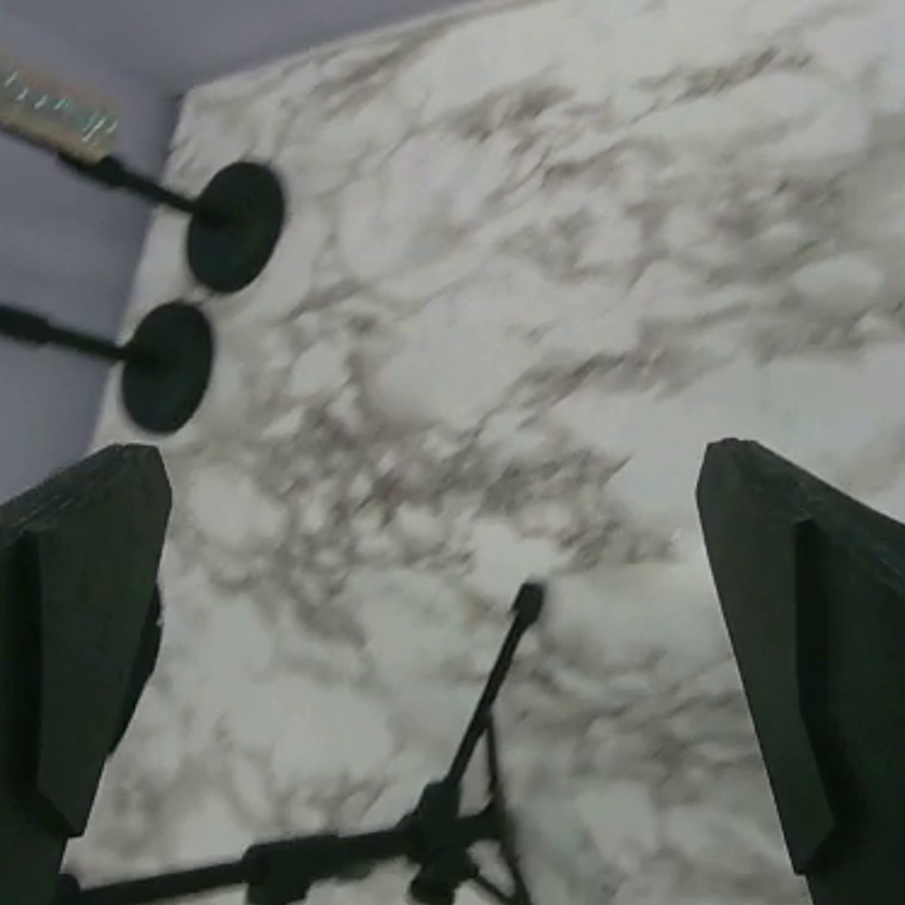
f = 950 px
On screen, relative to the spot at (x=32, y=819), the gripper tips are higher.
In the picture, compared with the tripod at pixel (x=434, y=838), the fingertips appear higher.
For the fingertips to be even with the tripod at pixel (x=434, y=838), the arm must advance 1.8 cm.
